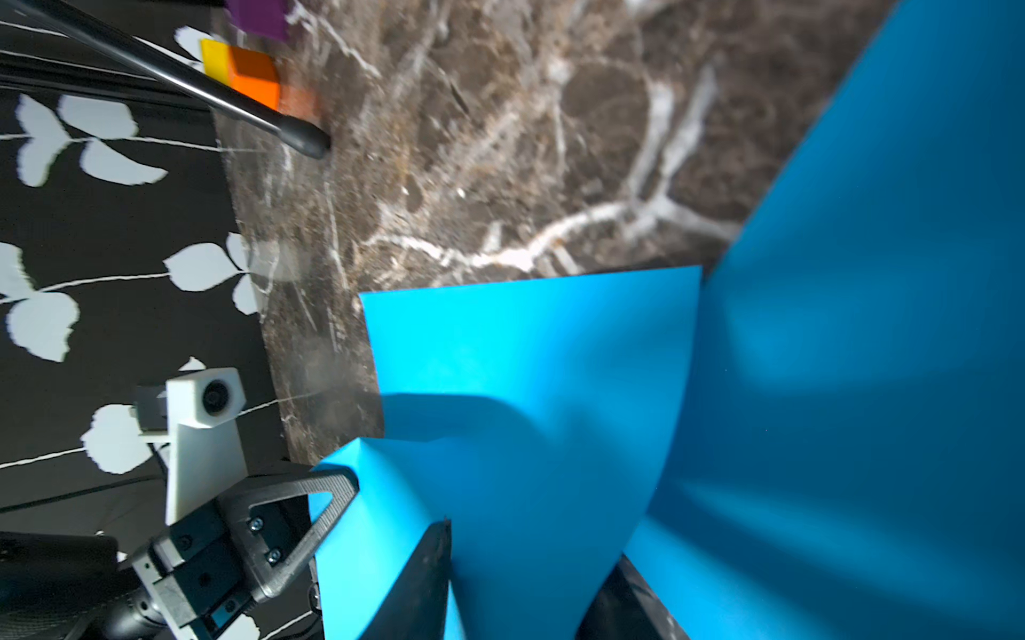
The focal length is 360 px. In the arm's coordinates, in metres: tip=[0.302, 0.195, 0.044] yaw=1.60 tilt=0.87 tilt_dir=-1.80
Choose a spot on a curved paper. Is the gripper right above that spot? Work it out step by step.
Curved paper: at (554, 386)
Where the gripper would land: (590, 474)
Offset right in the picture ≈ -0.014 m
Offset up in the picture ≈ 0.023 m
Picture right, in the arm's axes = (cos(yaw), sin(yaw)) = (cos(1.60), sin(1.60)) = (-0.029, 1.000)
Picture up, in the arm's axes = (-sin(yaw), cos(yaw)) = (-1.000, -0.029)
Move = offset right × picture right + offset up × picture up = -0.014 × (-0.029, 1.000) + 0.023 × (-1.000, -0.029) = (-0.023, -0.015) m
Target = tip + move = (0.302, 0.195) + (-0.023, -0.015) = (0.279, 0.180) m
Distance to move = √((-0.023)² + (-0.015)²) = 0.027 m
Lined up (within 0.02 m)? 0.027 ≥ 0.02, so no
